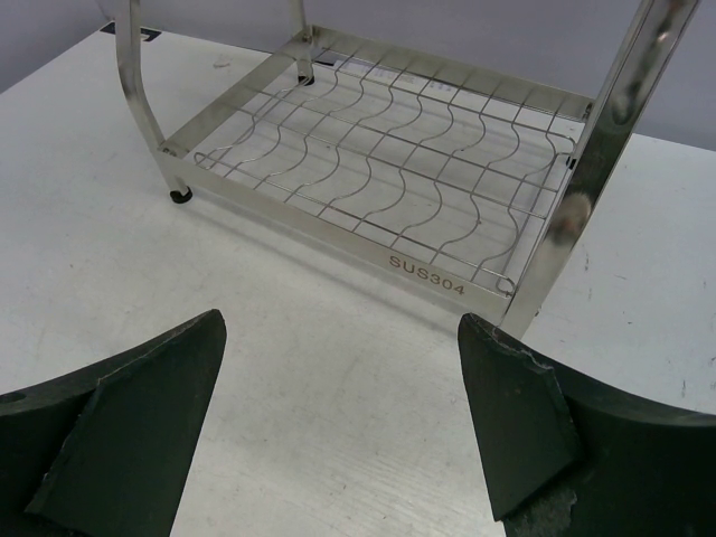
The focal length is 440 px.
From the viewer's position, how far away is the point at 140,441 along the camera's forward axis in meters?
0.094

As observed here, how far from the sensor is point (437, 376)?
0.366 metres

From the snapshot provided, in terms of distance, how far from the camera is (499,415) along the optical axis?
0.108m

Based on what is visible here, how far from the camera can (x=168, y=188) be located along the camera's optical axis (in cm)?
50.9

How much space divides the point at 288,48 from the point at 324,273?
31.3 centimetres

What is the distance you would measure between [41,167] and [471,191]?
1.719 ft

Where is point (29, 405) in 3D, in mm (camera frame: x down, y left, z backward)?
(21, 53, -70)

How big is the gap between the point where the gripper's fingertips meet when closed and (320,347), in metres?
0.242

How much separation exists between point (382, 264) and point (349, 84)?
353mm

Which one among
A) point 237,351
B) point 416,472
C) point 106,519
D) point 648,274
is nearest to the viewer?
point 106,519

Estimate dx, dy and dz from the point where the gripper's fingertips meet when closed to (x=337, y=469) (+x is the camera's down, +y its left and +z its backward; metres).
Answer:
(0.129, 0.010, -0.177)

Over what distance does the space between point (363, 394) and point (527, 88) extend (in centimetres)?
37.7

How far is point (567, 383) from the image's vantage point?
86 millimetres

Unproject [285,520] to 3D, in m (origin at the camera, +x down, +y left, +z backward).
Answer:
(0.174, 0.051, -0.308)

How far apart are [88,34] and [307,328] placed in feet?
2.425

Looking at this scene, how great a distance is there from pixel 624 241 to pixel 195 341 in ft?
1.478

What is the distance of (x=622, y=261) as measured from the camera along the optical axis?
426mm

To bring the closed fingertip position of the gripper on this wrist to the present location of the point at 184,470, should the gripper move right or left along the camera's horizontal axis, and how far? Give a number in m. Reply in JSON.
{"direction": "left", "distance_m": 0.041}

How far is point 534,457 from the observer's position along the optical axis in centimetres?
8.7

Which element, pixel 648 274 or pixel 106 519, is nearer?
pixel 106 519

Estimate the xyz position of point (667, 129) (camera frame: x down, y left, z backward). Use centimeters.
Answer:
(-17.6, -37.4, -52.4)

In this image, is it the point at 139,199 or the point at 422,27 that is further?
the point at 422,27

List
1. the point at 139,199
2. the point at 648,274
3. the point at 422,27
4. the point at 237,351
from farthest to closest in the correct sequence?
1. the point at 422,27
2. the point at 139,199
3. the point at 648,274
4. the point at 237,351

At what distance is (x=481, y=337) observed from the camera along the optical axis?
0.124m

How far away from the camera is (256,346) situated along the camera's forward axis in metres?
0.388

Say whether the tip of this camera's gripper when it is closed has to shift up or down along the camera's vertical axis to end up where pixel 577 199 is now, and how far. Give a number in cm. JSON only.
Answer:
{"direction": "up", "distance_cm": 6.0}
